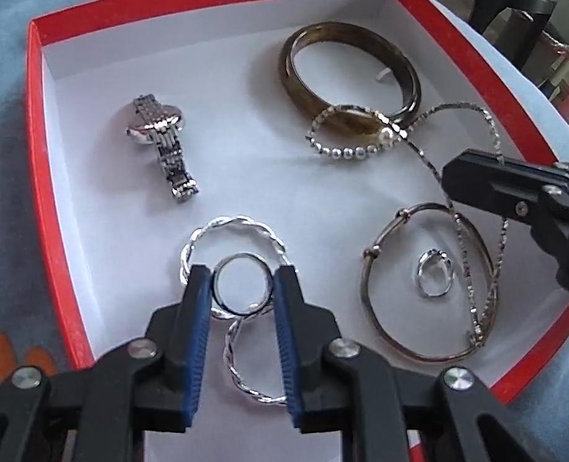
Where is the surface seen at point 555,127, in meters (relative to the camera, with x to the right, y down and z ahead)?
(0.210, -0.068, 0.230)

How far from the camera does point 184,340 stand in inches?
3.33

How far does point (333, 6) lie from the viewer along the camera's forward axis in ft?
0.610

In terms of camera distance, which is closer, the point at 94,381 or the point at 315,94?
the point at 94,381

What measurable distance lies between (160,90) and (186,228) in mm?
69

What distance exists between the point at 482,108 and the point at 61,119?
207 mm

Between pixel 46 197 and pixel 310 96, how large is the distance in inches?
4.61

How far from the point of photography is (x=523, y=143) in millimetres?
161

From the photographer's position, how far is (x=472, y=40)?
0.878 feet

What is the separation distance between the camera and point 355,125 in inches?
6.52

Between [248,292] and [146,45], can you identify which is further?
[146,45]

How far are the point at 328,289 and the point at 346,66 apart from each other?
120 mm

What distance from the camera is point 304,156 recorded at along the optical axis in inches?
6.37

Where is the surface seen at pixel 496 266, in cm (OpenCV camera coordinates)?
(10.0, 1.9, 15.9)

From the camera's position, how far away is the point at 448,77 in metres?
0.185

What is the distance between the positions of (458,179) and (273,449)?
121mm

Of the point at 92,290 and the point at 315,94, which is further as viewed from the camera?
the point at 315,94

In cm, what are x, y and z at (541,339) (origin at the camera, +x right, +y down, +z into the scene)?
(10.7, 4.9, 12.8)

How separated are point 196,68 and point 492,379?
0.194 meters

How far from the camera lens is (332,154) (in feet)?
0.539

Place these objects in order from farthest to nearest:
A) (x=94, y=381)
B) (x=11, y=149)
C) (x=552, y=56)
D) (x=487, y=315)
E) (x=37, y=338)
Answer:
(x=552, y=56), (x=487, y=315), (x=11, y=149), (x=37, y=338), (x=94, y=381)

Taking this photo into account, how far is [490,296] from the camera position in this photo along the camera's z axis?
15.5 cm

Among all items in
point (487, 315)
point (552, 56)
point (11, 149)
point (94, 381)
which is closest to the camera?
point (94, 381)
